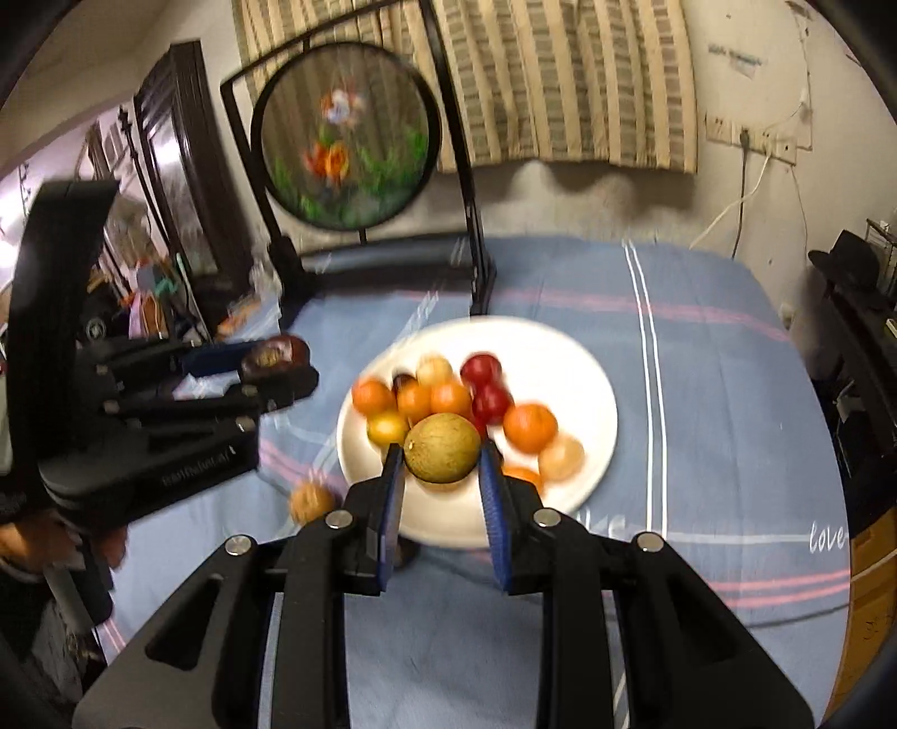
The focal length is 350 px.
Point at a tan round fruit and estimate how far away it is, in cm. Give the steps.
Location: (443, 446)
Edges: (415, 476), (470, 421)
Size in the image = √((470 − 415)² + (476 − 421)²) = 78 px
Actual size ≈ 2.7 cm
Depth = focal length × actual size ÷ size in the image = 350 × 2.7 ÷ 78 = 12.1 cm
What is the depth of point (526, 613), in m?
0.192
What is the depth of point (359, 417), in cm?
33.8
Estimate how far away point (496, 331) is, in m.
0.388
